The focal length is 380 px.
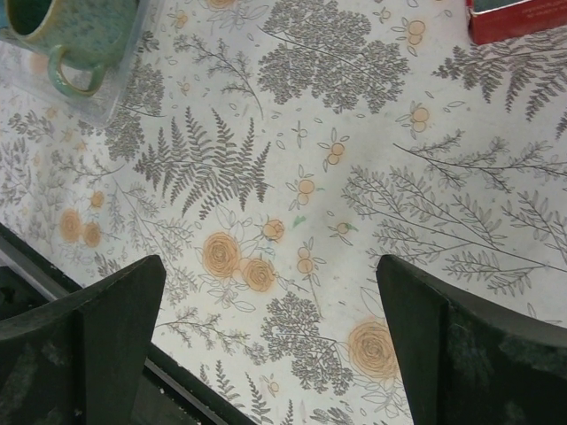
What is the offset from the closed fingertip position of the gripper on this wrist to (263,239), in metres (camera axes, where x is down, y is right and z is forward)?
(0.002, -0.011, 0.165)

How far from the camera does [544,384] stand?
0.197ft

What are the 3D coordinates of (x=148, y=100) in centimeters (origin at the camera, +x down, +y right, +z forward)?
(-11.2, -13.5, 37.8)

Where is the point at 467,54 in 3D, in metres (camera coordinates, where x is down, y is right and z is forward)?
(-0.101, 0.117, 0.248)

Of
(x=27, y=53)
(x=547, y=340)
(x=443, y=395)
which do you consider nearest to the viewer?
(x=547, y=340)

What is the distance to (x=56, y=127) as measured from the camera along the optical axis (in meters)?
0.448

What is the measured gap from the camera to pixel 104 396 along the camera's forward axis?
9.6 cm

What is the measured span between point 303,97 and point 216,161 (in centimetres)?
9.4

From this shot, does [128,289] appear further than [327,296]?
No

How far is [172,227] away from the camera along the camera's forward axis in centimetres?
35.9

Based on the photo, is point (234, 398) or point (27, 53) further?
point (27, 53)

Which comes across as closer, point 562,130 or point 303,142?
point 562,130

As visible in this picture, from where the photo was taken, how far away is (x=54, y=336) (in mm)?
75

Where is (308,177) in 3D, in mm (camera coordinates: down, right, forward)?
(-27, 19, 297)

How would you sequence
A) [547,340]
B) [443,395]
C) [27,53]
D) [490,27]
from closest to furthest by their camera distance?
[547,340] < [443,395] < [490,27] < [27,53]

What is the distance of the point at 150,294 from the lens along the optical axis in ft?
0.431

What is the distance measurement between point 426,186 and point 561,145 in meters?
0.076

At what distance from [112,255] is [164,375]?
5.31 inches

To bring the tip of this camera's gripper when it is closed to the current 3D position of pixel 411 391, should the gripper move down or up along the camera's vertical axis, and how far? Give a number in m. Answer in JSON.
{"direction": "down", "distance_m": 0.035}

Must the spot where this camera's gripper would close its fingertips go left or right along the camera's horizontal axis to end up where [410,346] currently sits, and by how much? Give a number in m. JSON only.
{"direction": "right", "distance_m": 0.044}

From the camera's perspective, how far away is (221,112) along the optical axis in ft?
1.103

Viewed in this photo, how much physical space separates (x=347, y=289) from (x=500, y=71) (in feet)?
0.566

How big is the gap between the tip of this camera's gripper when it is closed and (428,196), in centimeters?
15.1

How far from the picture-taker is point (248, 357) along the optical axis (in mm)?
317

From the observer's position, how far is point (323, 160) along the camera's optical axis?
0.956 feet

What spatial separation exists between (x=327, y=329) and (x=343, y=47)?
0.211 meters

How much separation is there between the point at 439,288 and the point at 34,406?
0.097 m
